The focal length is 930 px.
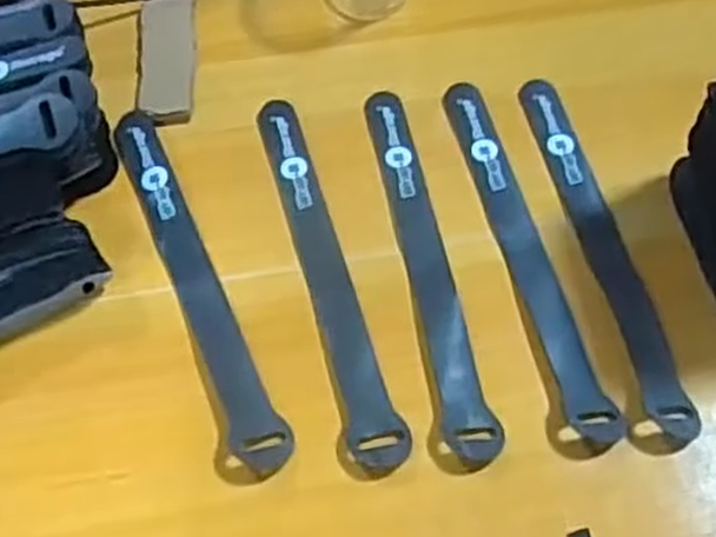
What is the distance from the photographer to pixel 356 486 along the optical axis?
37.9cm

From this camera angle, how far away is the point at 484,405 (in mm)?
397

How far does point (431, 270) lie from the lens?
17.09 inches

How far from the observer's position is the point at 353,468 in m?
0.383

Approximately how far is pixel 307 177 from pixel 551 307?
0.138 m

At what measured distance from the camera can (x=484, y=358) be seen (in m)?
0.409

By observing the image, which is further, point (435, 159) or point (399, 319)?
point (435, 159)

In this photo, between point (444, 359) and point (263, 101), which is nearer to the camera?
point (444, 359)

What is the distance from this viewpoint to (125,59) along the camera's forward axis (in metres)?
0.515

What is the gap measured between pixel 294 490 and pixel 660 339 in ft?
0.563

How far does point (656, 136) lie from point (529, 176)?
0.068m

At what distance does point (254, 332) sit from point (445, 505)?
0.374 feet

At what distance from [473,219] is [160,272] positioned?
152 millimetres

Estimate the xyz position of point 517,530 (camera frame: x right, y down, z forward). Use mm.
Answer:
(63, 103, 368)

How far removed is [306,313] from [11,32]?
0.720ft

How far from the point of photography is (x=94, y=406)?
1.316 ft

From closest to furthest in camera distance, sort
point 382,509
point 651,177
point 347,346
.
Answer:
1. point 382,509
2. point 347,346
3. point 651,177

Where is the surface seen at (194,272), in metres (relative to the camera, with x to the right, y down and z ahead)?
(-0.076, 0.002, 0.437)

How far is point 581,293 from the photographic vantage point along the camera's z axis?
0.424 m

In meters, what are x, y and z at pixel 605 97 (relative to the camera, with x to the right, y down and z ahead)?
(0.133, -0.092, 0.490)

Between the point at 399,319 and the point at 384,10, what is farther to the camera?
the point at 384,10

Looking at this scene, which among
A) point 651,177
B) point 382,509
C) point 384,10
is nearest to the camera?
point 382,509

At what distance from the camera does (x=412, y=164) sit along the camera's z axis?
1.542ft
